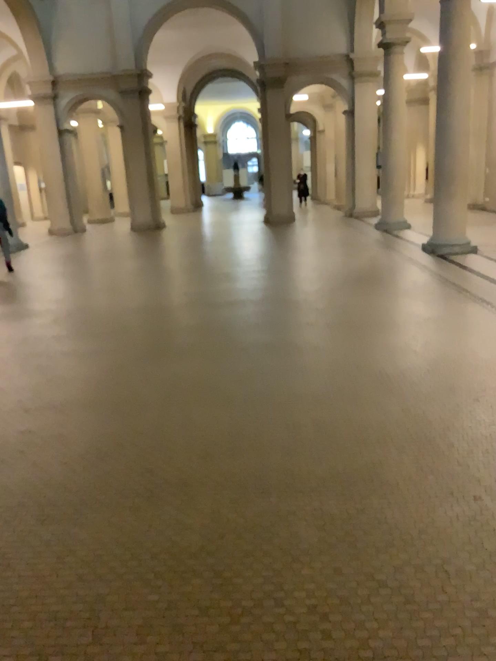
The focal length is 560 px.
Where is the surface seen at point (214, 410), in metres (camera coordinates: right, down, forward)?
(-0.22, 0.59, 3.72)

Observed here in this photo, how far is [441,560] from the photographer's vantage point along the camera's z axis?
2.20 meters

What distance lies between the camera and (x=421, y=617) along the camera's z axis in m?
1.93

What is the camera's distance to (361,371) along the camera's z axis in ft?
13.9

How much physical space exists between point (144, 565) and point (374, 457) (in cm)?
137

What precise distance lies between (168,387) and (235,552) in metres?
1.99

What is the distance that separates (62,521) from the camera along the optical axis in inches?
102

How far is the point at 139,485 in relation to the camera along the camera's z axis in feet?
9.39

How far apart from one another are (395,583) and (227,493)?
940 millimetres

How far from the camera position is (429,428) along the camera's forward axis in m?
3.29

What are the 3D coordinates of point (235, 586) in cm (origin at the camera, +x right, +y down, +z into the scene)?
(-4, 100, 211)

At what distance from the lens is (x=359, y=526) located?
2424 millimetres

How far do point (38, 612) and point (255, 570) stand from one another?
2.69 ft

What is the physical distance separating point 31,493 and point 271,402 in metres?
1.62

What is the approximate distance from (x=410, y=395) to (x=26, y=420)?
261cm

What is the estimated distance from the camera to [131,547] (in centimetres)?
237

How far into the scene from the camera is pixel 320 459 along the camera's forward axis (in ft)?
9.91

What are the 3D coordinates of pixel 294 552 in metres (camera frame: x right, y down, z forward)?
(0.20, 0.94, 2.28)
